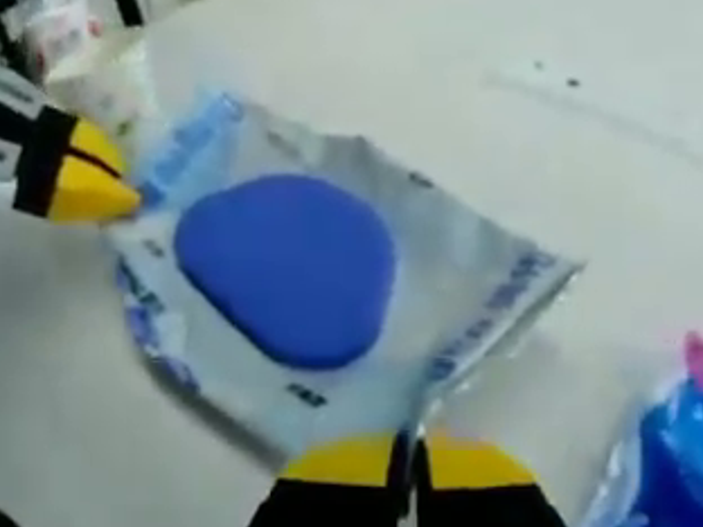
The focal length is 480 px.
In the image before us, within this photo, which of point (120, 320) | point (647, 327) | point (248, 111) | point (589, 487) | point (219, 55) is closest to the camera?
point (589, 487)

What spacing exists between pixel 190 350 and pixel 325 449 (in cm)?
9.4

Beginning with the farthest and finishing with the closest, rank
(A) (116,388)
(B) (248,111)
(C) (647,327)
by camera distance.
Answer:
(B) (248,111)
(A) (116,388)
(C) (647,327)

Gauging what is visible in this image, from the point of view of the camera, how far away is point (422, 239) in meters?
0.178

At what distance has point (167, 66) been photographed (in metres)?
0.408

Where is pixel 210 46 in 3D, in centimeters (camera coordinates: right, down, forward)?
(-14.3, -20.9, 42.1)

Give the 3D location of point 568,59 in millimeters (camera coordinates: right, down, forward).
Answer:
(162, -153, 310)

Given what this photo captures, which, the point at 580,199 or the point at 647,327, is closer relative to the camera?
the point at 647,327

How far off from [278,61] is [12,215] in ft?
0.809

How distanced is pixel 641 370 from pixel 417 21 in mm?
352

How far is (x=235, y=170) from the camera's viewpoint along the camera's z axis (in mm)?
235

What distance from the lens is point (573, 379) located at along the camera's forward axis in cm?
15.9

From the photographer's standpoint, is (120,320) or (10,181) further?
(120,320)

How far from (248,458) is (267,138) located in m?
0.154

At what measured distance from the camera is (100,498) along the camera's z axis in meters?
0.154

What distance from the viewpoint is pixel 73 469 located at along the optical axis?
0.163 metres

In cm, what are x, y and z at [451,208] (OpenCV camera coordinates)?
(3.8, -2.1, 18.0)

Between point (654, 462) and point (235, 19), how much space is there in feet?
1.733

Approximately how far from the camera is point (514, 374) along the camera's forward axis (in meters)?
0.166

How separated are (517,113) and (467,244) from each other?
147mm

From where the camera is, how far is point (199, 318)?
18.5cm

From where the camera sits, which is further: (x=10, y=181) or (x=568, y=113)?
(x=568, y=113)

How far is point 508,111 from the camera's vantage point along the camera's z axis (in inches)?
10.76
